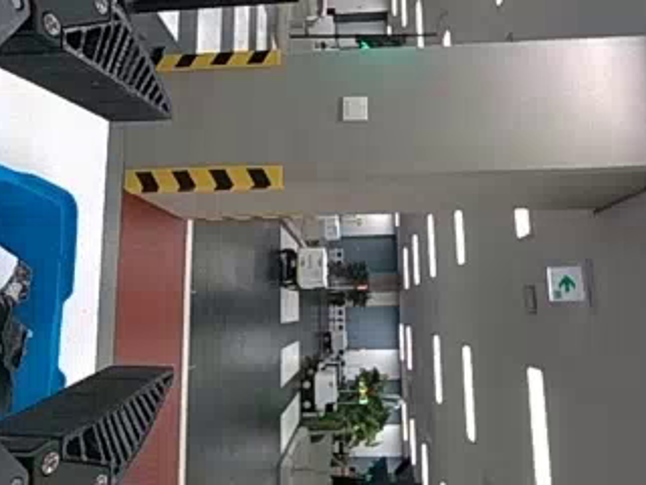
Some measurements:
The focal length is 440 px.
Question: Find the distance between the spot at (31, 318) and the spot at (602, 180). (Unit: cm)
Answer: I get 244.5 cm.

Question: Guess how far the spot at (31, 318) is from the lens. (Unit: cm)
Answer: About 47.9 cm from the camera.

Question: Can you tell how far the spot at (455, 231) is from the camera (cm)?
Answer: It's about 671.4 cm away.

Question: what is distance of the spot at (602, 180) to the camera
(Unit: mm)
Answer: Maybe 2166 mm.

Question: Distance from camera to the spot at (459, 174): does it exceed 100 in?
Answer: No.

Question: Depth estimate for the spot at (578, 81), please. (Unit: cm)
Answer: It's 208.2 cm away.

